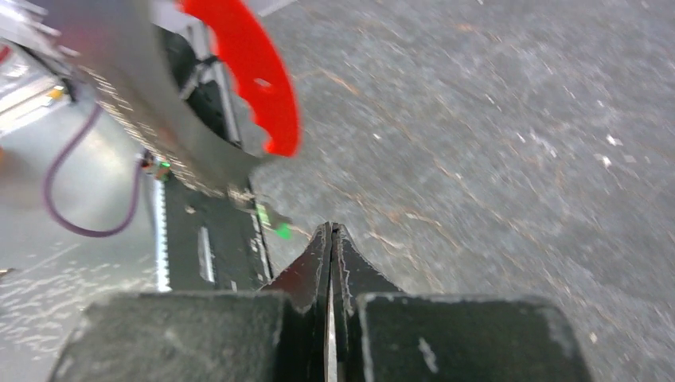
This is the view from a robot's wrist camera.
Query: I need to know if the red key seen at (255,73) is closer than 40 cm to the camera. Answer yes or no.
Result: Yes.
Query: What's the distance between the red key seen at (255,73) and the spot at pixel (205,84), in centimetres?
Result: About 38.7 cm.
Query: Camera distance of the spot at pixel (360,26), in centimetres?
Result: About 51.3 cm.
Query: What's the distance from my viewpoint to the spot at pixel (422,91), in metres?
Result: About 0.416 m.
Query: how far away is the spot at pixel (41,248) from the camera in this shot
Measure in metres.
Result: About 0.464 m.
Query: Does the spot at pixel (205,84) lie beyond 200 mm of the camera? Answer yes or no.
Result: Yes.
